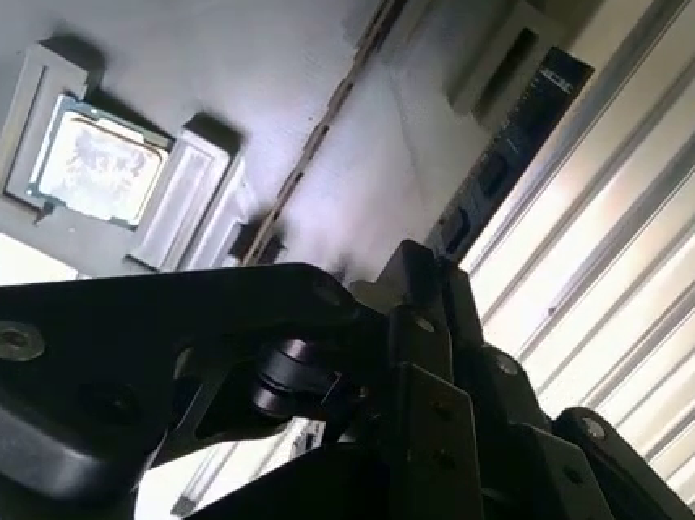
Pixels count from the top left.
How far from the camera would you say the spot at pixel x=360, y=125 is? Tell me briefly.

Looks like 213 mm.

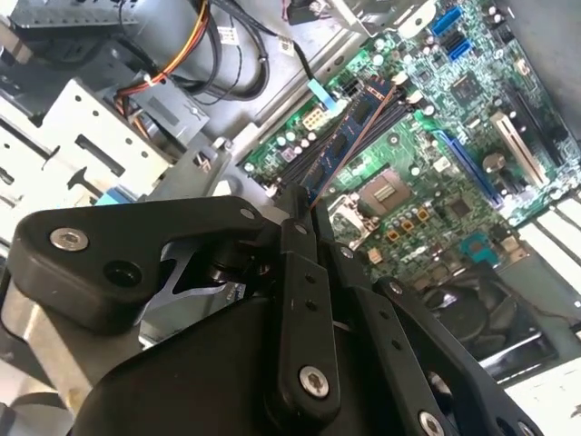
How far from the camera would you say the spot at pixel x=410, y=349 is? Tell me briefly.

Looks like 81 mm.

